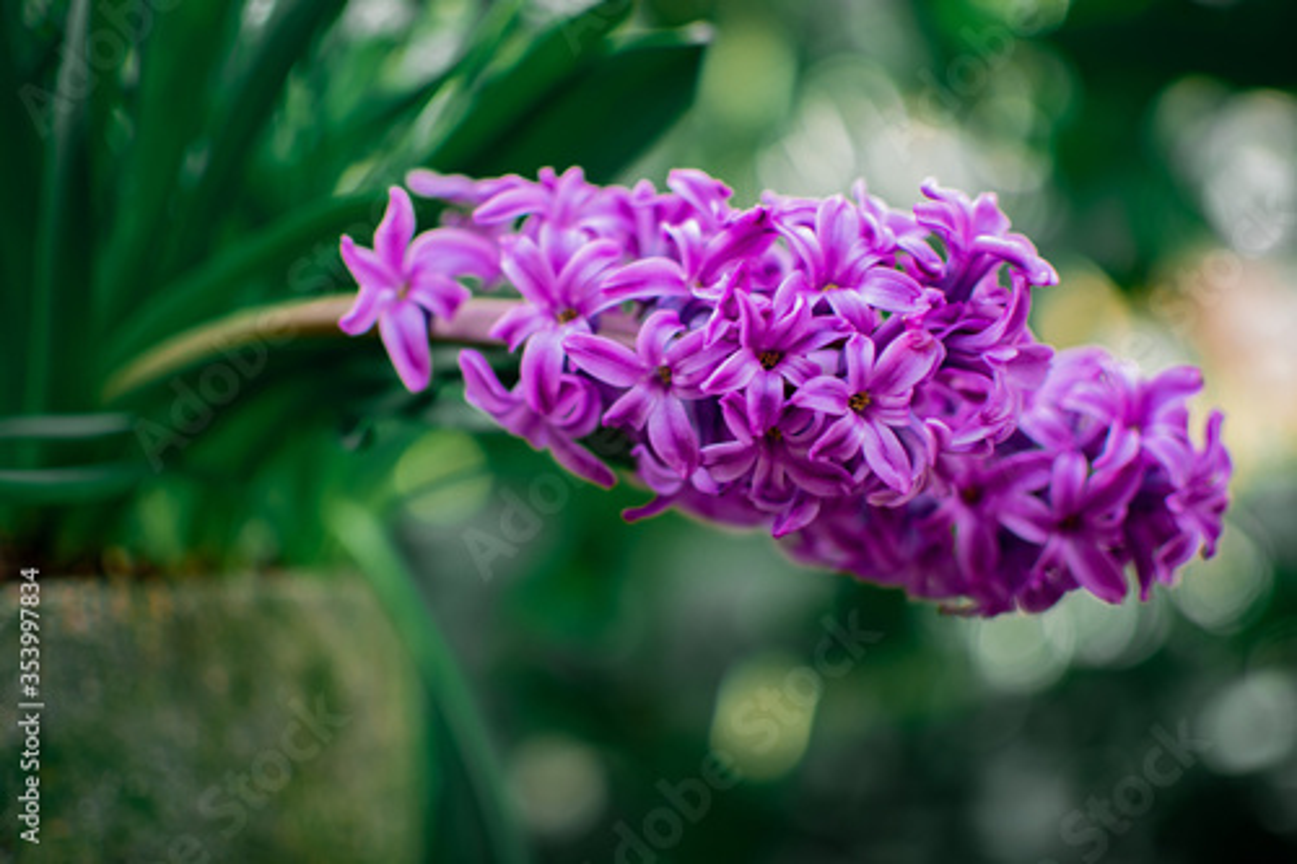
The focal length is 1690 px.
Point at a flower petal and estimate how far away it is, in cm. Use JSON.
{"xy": [408, 346], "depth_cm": 25.5}
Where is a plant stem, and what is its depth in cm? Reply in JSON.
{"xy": [312, 325], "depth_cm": 27.3}
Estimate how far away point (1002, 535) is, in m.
0.270
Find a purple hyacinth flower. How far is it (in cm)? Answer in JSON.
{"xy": [411, 284], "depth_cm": 26.1}
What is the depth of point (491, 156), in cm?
31.3
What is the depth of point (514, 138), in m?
0.311
